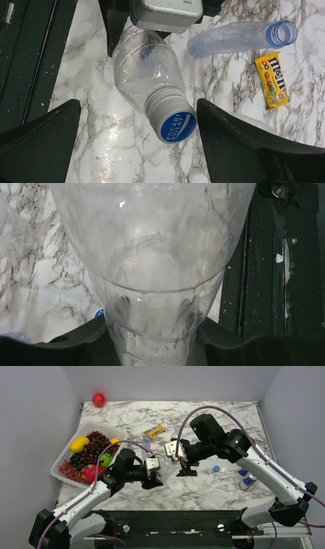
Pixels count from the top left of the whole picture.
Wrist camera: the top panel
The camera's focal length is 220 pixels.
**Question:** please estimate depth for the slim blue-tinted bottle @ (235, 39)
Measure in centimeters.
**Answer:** 32.8

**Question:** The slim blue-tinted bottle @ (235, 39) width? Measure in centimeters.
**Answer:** 4.5

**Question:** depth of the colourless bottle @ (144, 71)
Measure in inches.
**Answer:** 6.8

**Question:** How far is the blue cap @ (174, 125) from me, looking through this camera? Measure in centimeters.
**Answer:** 14.0

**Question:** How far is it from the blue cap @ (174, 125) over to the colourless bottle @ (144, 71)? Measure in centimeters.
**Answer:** 5.2

